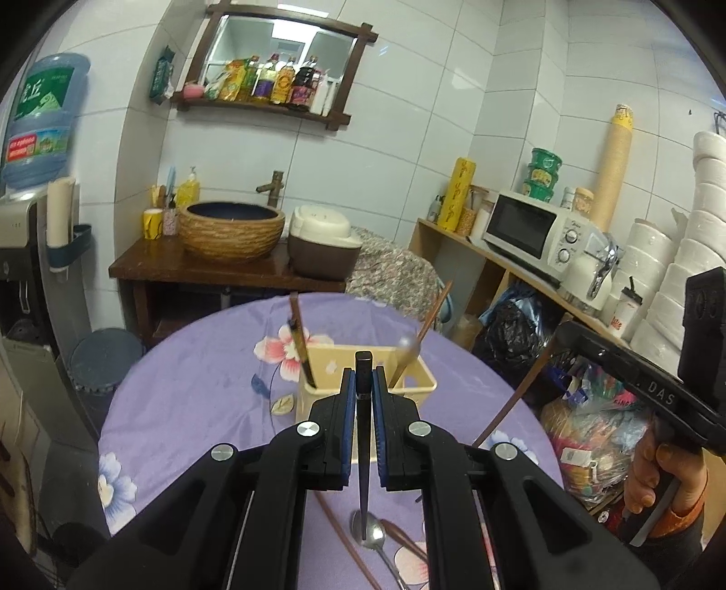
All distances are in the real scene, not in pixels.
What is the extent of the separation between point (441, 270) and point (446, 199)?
418 mm

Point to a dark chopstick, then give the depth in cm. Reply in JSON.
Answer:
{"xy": [363, 436], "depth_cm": 12.7}

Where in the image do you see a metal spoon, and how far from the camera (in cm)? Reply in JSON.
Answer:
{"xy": [375, 538], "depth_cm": 23.1}

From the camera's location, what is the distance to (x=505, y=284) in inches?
35.80

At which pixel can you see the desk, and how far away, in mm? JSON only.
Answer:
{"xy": [191, 409], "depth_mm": 323}

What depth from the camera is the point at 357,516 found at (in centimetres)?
26.2

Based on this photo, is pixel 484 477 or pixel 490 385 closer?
pixel 484 477

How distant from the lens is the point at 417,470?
6.4 cm

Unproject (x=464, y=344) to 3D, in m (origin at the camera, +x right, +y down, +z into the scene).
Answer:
(0.460, 0.182, 1.205)

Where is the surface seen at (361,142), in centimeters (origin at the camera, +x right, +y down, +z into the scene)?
(-1.0, -72.8, 110.3)

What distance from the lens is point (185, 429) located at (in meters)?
0.291

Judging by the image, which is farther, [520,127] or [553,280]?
[520,127]

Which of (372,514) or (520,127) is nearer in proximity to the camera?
(372,514)

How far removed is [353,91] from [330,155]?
329mm

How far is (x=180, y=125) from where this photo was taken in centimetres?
77.9

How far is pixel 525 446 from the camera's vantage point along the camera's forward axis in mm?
409

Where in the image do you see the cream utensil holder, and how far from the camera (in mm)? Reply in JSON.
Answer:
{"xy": [422, 386], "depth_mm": 305}

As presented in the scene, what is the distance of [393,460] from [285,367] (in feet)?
1.408

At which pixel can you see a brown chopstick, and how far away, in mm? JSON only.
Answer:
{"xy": [431, 313], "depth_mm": 335}

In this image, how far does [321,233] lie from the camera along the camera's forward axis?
2.510 feet

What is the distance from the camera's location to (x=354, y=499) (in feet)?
0.930

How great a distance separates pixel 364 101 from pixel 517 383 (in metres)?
1.281
